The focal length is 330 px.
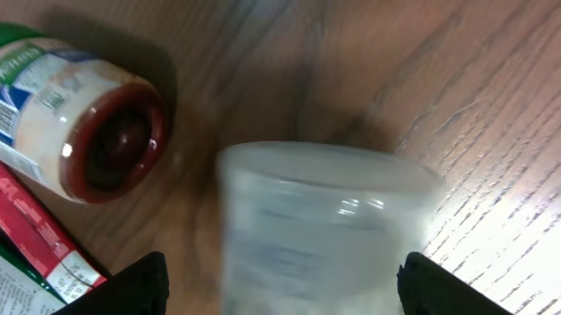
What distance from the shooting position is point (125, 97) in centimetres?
14.2

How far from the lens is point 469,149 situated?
0.145 m

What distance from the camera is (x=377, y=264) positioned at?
0.158 metres

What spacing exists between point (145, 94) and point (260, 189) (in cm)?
7.1

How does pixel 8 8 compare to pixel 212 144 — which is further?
pixel 8 8

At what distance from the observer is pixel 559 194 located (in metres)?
0.137

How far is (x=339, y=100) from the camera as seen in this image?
0.158 m

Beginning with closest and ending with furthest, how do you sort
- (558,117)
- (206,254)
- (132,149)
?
(558,117), (132,149), (206,254)

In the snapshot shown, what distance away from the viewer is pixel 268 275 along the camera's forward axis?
0.558 ft

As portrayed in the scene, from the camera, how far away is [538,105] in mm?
135

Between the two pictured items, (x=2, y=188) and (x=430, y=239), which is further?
(x=2, y=188)

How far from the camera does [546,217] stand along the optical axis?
0.457ft

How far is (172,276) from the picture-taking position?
20.0 cm

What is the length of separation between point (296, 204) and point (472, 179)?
81 mm

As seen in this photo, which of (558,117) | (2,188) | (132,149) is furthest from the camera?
(2,188)

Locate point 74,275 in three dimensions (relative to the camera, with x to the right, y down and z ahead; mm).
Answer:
(-132, 75, 208)

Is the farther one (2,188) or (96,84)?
(2,188)

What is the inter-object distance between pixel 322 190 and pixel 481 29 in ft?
0.321

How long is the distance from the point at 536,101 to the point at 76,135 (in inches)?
7.42

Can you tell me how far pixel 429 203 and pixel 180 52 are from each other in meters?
0.150

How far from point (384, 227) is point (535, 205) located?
0.212 feet

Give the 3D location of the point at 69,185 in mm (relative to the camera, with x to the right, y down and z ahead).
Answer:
(-89, 12, 137)

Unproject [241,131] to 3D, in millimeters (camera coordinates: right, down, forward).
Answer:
(-21, -14, 175)
